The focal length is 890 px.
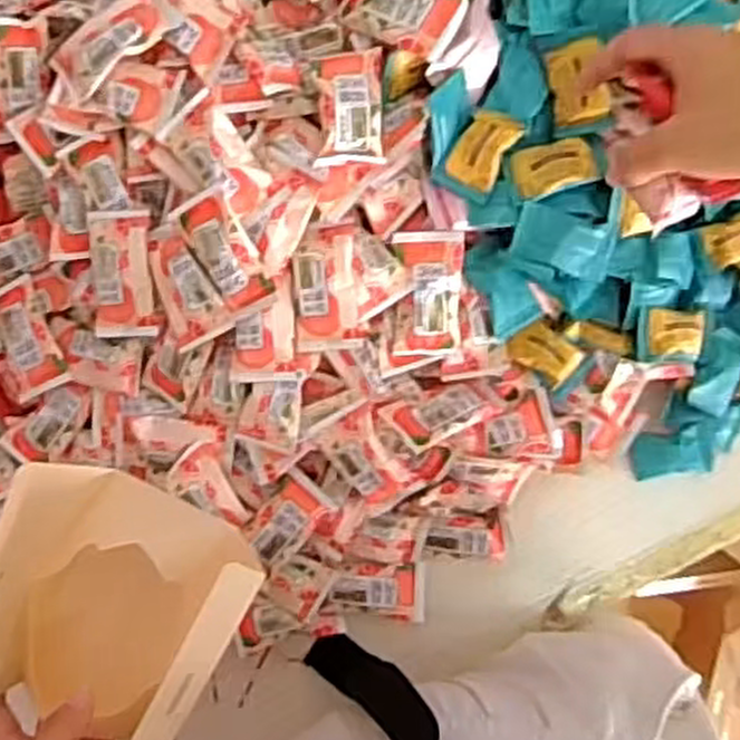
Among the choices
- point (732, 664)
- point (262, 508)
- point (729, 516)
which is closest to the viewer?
point (262, 508)

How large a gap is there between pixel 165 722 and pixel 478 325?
30.0 centimetres

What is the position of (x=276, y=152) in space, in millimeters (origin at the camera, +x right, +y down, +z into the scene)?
(-55, -122, 508)

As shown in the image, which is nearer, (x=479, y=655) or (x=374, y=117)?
(x=374, y=117)

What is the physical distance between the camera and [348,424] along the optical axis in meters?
0.539

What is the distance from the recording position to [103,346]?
1.766 feet

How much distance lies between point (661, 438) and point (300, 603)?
9.85 inches

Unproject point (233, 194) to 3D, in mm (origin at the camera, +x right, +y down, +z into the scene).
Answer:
(-77, -97, 497)

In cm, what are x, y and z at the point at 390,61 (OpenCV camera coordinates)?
(0.8, -16.8, 50.8)

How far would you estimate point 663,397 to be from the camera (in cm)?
59.8

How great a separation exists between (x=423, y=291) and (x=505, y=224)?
0.058m

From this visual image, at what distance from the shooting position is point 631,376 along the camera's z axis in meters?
0.585

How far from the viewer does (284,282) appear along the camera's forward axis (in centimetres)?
51.9

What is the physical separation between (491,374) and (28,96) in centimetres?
32.2

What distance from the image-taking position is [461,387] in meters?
0.563

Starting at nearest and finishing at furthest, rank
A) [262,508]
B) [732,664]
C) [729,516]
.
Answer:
[262,508] < [729,516] < [732,664]

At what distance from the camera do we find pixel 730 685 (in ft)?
2.830

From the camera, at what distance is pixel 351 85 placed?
0.503 m

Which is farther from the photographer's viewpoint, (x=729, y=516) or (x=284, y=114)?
(x=729, y=516)

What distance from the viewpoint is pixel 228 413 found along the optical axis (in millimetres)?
544

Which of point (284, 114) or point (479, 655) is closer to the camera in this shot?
point (284, 114)

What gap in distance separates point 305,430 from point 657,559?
0.819 feet

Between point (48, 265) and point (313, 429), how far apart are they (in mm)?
197
